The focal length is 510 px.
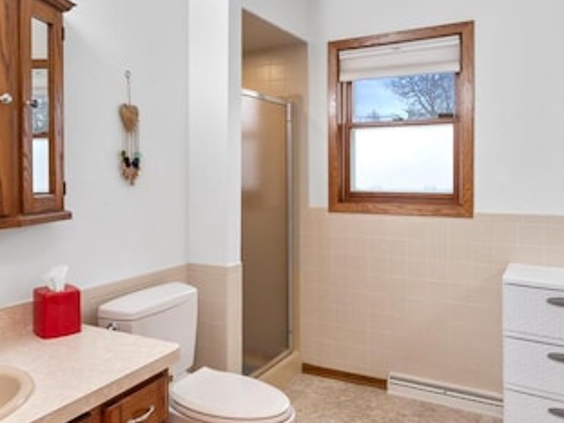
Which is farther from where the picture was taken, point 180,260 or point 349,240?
point 349,240

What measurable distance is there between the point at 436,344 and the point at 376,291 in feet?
1.40

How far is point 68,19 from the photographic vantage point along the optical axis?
6.00ft

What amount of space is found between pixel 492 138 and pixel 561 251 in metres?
0.66

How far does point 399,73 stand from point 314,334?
1704mm

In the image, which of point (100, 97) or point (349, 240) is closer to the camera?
point (100, 97)

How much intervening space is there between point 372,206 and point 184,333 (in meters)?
1.52

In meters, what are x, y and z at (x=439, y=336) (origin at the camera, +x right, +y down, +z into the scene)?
(0.87, 0.70, 3.08)

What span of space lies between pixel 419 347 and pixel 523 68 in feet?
5.36

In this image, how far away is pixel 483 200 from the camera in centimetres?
297

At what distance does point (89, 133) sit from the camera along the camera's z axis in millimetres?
1954

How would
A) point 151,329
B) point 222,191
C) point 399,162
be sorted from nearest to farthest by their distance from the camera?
point 151,329
point 222,191
point 399,162

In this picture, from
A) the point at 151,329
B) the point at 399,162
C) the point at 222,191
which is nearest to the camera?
the point at 151,329

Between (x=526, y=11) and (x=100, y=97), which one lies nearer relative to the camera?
(x=100, y=97)

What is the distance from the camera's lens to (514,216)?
9.52 feet

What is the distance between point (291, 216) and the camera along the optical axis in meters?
3.41

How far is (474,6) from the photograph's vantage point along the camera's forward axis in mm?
2926

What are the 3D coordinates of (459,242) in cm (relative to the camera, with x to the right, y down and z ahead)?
(96, 16, 301)

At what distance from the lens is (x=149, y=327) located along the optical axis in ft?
6.43

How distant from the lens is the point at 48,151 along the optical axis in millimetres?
1658

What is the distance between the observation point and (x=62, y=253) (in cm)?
186

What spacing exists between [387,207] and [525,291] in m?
0.92

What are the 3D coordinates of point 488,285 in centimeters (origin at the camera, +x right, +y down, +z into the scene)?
(109, 39, 297)
